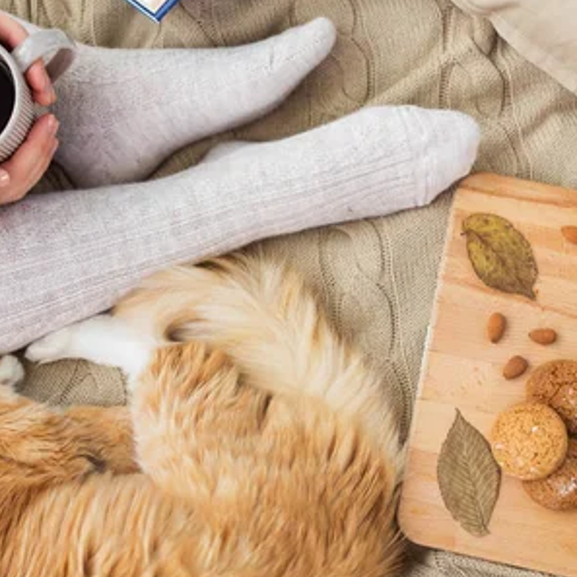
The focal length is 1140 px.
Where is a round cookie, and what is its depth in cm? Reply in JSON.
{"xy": [529, 441], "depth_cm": 74.1}
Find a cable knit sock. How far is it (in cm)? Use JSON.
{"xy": [53, 259], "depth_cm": 81.5}
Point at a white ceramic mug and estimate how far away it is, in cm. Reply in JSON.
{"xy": [8, 61], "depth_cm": 72.2}
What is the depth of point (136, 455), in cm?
80.8
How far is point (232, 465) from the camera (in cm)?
76.6
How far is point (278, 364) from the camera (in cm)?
81.4
